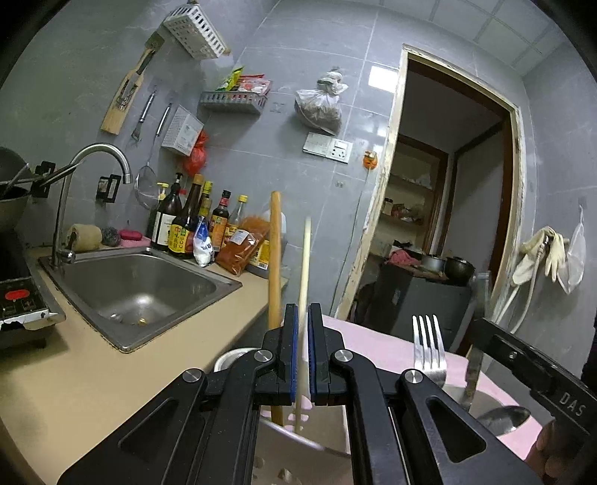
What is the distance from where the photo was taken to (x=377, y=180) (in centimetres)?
77.3

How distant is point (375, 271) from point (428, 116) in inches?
60.86

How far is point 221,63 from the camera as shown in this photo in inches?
27.89

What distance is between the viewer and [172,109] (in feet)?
1.962

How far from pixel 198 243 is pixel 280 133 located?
505 mm

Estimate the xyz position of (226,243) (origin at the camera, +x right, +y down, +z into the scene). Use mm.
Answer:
(-242, -30, 732)

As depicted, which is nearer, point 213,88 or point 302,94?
point 302,94

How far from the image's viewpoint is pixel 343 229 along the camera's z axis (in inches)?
31.37

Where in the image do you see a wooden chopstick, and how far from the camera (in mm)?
(275, 257), 143 mm

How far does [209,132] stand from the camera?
82.1cm

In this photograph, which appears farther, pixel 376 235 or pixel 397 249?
pixel 376 235

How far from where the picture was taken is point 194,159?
750 mm

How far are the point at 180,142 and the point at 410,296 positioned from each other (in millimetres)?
1273

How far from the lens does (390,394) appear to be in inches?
2.44

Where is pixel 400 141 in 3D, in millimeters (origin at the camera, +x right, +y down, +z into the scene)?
(974, -1077, 1889)

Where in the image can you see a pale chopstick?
(305, 283)

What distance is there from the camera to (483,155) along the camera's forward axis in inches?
47.88

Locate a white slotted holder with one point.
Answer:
(298,451)

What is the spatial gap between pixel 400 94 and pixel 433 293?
3.373 ft

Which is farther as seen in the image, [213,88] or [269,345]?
[213,88]
